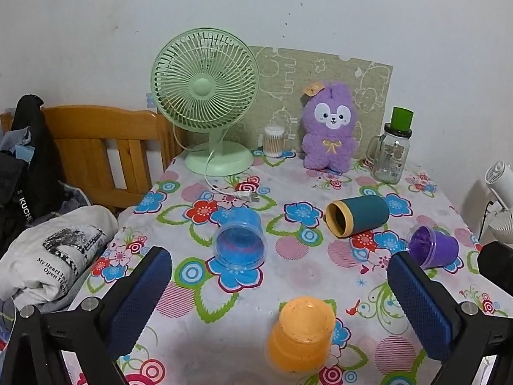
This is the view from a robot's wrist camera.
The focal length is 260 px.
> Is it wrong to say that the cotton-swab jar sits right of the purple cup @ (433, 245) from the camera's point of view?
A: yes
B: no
A
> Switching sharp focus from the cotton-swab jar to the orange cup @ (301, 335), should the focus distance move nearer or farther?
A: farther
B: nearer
B
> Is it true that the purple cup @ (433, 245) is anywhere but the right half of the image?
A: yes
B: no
B
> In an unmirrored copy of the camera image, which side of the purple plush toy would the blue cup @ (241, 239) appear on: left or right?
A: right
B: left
B
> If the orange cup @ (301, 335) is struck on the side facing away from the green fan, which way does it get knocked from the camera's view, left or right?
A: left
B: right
A
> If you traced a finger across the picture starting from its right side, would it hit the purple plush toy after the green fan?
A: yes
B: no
B
